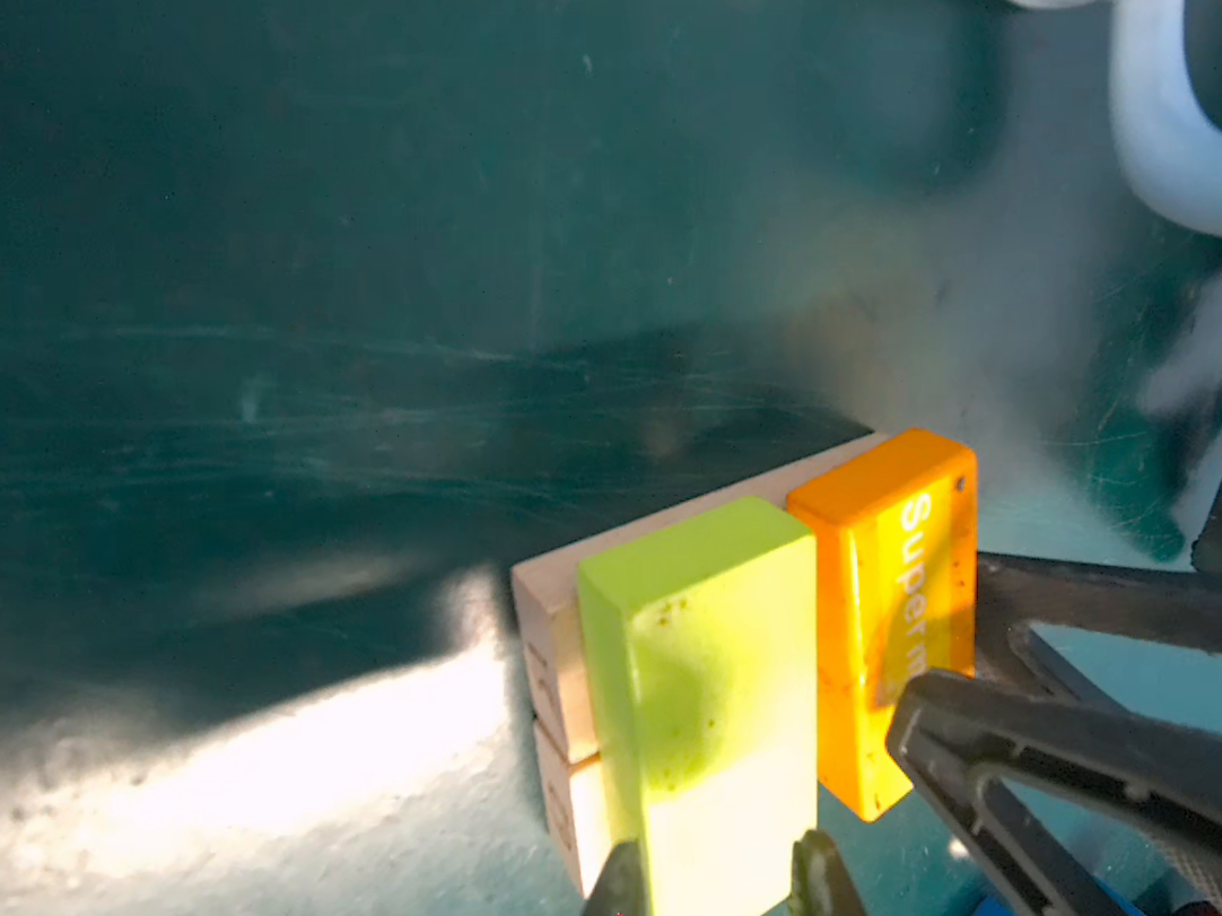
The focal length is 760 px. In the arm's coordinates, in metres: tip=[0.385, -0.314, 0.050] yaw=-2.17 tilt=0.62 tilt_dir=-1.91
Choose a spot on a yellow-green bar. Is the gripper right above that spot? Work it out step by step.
Yellow-green bar: pixel (704, 675)
Going straight down, the gripper lands at: (669, 825)
Error right in the image ≈ 0.005 m
Error up in the image ≈ 0.019 m
Image right, in the arm's axes = (cos(yaw), sin(yaw)) = (cos(-2.17), sin(-2.17)) = (-0.564, -0.826)
Image up, in the arm's axes = (-sin(yaw), cos(yaw)) = (0.826, -0.564)
Move = error right × image right + error up × image up = 0.005 × (-0.564, -0.826) + 0.019 × (0.826, -0.564) = (0.013, -0.015) m
Goal = tip + move = (0.385, -0.314) + (0.013, -0.015) = (0.398, -0.329) m
Distance to move = √(0.013² + (-0.015)²) = 0.01985 m
Lined up (within 0.02 m)? 0.01985 < 0.02, so yes
